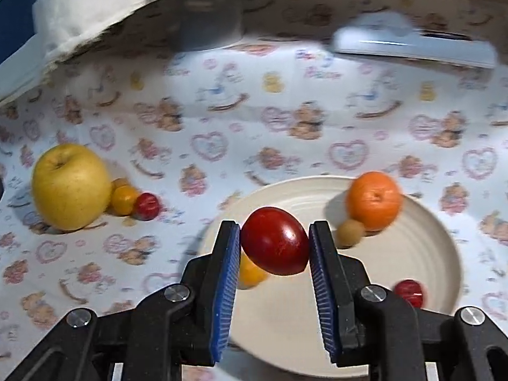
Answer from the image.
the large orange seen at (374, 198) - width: 47 millimeters.
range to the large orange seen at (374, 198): 258 millimeters.
